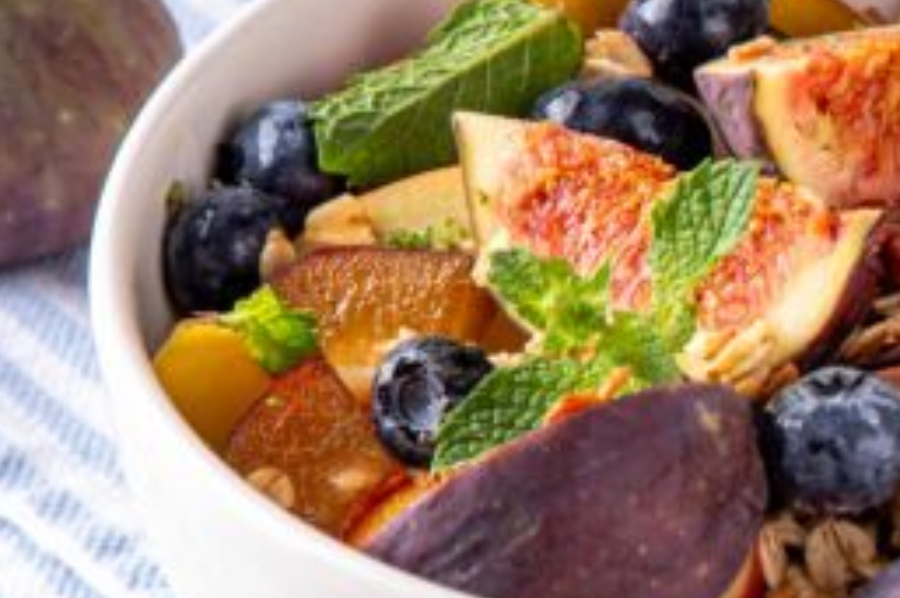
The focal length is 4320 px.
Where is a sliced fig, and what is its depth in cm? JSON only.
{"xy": [614, 232], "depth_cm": 47.8}
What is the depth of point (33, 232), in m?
0.551
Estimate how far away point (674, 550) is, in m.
0.423
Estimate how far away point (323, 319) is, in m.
0.472
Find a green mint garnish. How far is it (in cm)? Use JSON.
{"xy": [593, 316], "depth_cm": 44.8}
